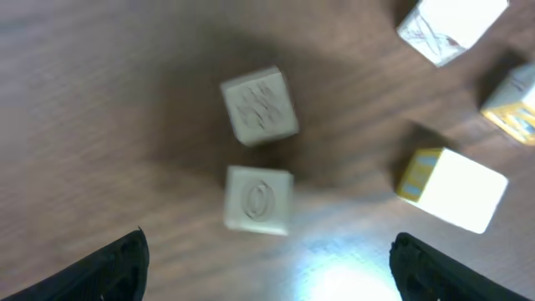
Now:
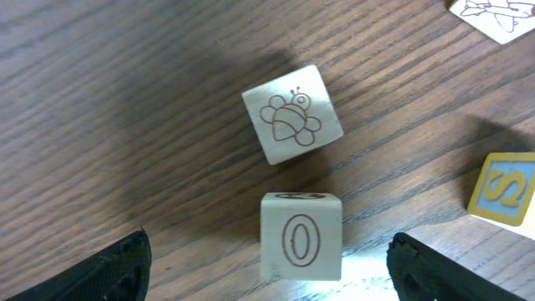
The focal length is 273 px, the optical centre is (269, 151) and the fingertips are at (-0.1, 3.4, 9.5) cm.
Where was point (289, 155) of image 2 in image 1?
[256, 138]
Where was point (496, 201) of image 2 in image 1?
[411, 185]
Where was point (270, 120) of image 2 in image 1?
[243, 109]
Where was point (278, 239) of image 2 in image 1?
[239, 197]
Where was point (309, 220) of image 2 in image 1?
[264, 185]
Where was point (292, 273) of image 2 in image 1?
[248, 223]
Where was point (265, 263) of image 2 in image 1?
[228, 214]
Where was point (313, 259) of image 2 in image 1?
[265, 214]
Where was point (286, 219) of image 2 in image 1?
[247, 183]
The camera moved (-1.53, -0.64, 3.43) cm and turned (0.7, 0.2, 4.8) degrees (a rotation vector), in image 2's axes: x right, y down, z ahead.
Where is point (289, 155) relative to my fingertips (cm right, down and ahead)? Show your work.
Match in image 1: (256, 138)
Lens distortion: small
Corrected for the turn = (256, 138) rotated by (-0.7, -0.2, -4.8) degrees = (254, 143)
Parallax in x = 254 - 289 = -35 px
Pixels from centre = 254 - 269 = -15 px
Depth = (focal length * move right - pixels from centre * move ahead) / parallax = (273 * (-1.53) - (-15) * 3.43) / (-35) = (-417.69 - (-51.45)) / (-35) = -366.24 / (-35) = 10.5 cm
Right of the camera = (x - centre x) * depth / focal length = (289 - 269) * 10.5 / 273 = 0.8 cm
Down from the camera = (y - centre y) * depth / focal length = (155 - 151) * 10.5 / 273 = 0.2 cm
From the fingertips = (right, down, depth) - fingertips = (0.8, 0.2, 10.5) - (-0.1, 3.4, 9.5) = (0.9, -3.2, 1.0) cm
Between the fingers? no
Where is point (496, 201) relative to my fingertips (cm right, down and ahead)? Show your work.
Match in image 1: (411, 185)
Lens distortion: small
Corrected for the turn = (411, 185) rotated by (-0.7, -0.2, -4.8) degrees = (412, 176)
Parallax in x = 412 - 496 = -84 px
Pixels from centre = 412 - 269 = 143 px
Depth = (focal length * move right - pixels from centre * move ahead) / parallax = (273 * (-1.53) - 143 * 3.43) / (-84) = (-417.69 - 490.49) / (-84) = -908.18 / (-84) = 10.8 cm
Right of the camera = (x - centre x) * depth / focal length = (496 - 269) * 10.8 / 273 = 9.0 cm
Down from the camera = (y - centre y) * depth / focal length = (201 - 151) * 10.8 / 273 = 2.0 cm
From the fingertips = (right, down, depth) - fingertips = (9.0, 2.0, 10.8) - (-0.1, 3.4, 9.5) = (9.1, -1.4, 1.3) cm
Between the fingers? no
